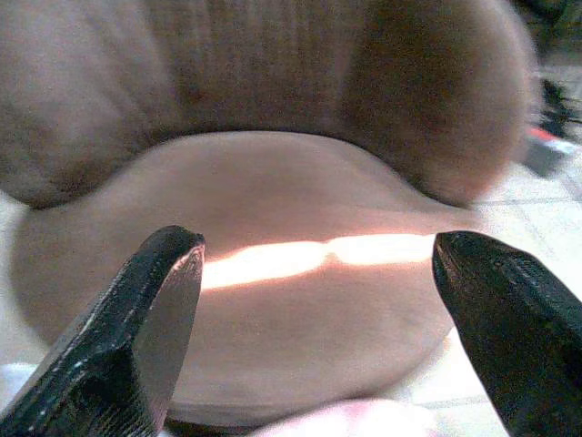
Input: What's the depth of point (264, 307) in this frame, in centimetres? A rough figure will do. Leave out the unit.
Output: 45
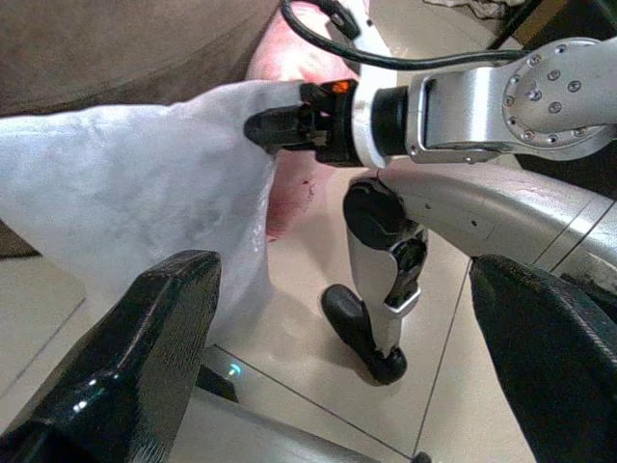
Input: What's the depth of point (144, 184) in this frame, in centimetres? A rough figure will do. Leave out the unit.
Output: 28
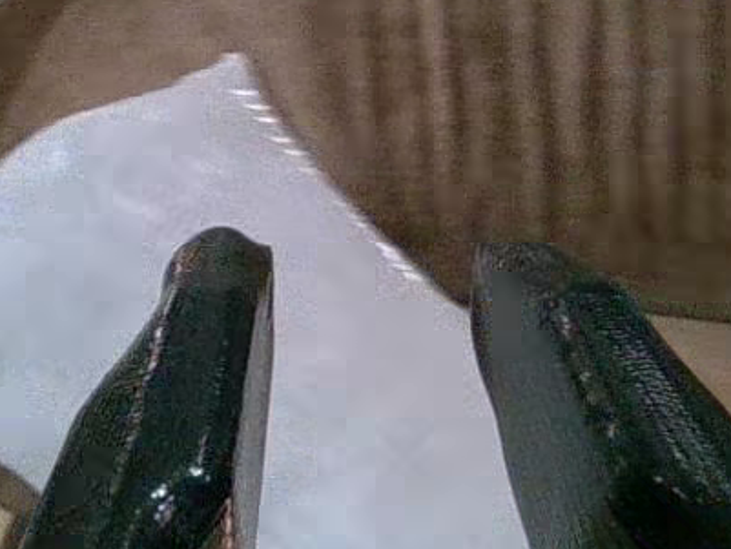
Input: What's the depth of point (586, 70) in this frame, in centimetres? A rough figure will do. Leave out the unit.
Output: 50
